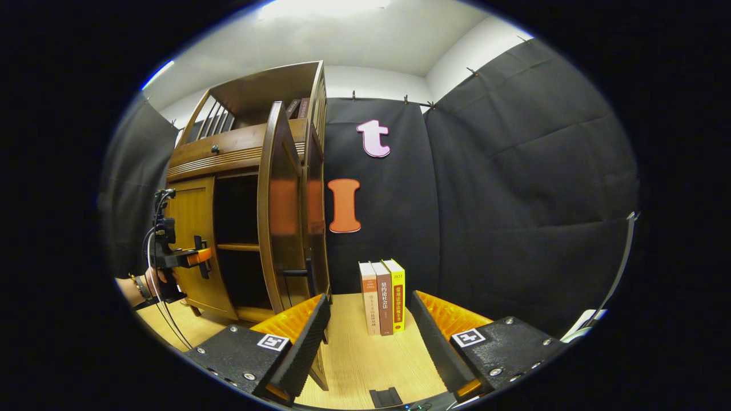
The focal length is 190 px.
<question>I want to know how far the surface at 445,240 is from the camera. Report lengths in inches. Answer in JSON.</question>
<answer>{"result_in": 38.6}</answer>
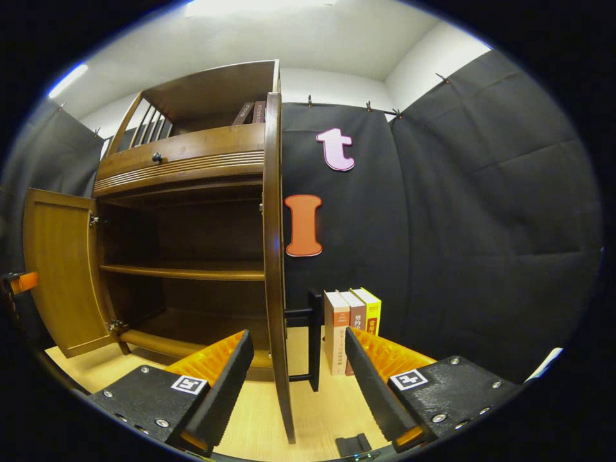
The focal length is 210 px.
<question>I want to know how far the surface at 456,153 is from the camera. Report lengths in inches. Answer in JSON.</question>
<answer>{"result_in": 26.9}</answer>
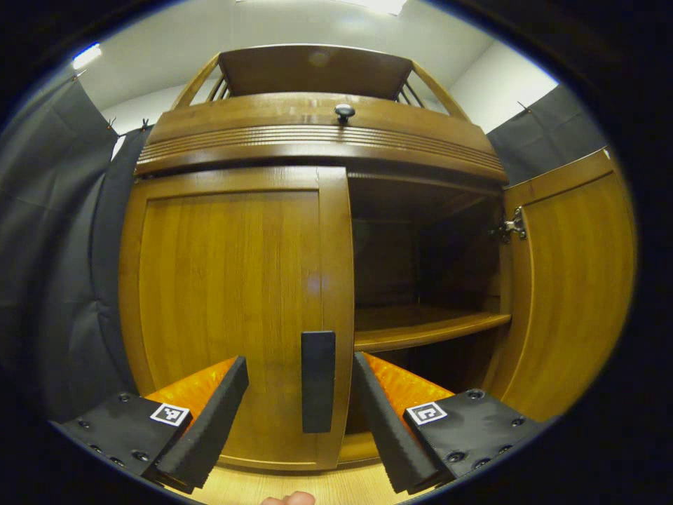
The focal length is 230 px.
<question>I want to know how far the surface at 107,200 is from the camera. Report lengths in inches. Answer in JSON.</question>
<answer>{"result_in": 21.3}</answer>
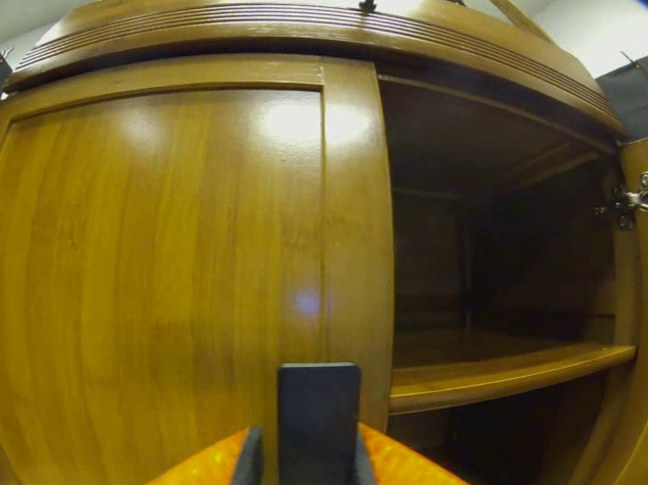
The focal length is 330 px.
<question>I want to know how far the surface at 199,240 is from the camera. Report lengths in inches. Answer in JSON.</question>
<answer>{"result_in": 5.5}</answer>
